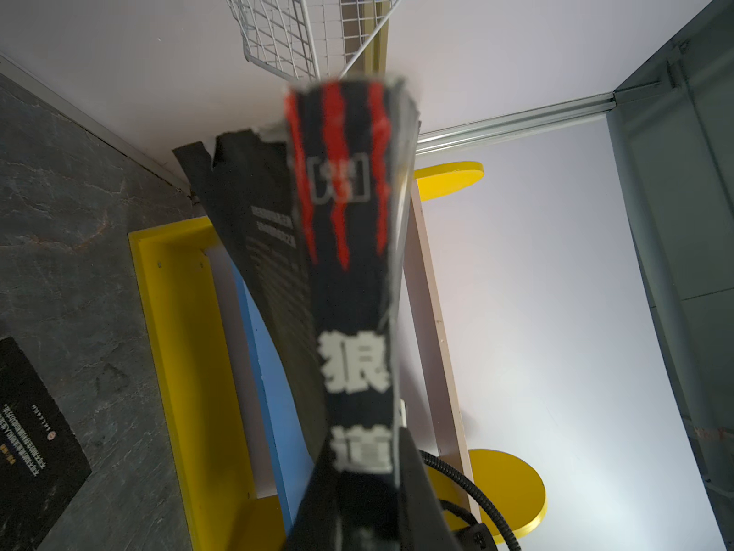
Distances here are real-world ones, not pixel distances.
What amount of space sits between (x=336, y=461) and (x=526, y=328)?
72.9 centimetres

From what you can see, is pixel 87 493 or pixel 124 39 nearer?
pixel 87 493

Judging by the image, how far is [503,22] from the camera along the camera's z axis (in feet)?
1.40

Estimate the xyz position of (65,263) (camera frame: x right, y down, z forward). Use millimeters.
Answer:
(-321, -12, 321)

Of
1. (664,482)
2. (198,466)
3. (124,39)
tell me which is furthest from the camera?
(664,482)

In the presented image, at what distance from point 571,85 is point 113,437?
0.92 m

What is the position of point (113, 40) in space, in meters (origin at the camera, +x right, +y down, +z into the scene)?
(-0.276, -0.238, 0.326)

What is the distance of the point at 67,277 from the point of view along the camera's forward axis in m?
0.32

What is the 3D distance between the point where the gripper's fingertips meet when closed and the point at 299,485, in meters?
0.03

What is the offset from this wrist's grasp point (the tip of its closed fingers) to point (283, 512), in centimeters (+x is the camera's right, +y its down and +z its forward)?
(-1.5, -0.2, -2.8)

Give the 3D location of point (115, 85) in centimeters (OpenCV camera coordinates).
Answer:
(-31.3, -22.1, 37.5)

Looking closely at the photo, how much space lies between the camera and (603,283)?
2.310 feet

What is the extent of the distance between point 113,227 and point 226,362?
1.025 ft

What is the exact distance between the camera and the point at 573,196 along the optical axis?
27.75 inches

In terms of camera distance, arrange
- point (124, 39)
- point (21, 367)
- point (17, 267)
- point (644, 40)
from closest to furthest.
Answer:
point (21, 367), point (17, 267), point (124, 39), point (644, 40)

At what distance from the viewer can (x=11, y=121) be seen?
29.3 cm

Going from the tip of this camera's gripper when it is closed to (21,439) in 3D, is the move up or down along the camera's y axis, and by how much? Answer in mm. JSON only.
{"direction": "down", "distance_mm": 72}

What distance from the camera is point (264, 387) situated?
0.43 meters

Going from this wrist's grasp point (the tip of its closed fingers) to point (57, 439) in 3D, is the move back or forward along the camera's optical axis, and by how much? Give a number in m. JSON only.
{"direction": "forward", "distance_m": 0.172}

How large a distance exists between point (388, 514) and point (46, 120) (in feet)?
1.61

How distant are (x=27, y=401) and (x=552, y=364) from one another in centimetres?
82.3

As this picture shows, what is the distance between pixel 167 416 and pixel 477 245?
63.6 centimetres

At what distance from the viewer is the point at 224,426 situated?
1.847 feet

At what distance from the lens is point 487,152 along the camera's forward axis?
694mm

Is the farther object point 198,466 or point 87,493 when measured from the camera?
point 198,466

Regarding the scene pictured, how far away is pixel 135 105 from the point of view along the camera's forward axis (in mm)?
414

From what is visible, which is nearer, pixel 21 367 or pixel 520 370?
pixel 21 367
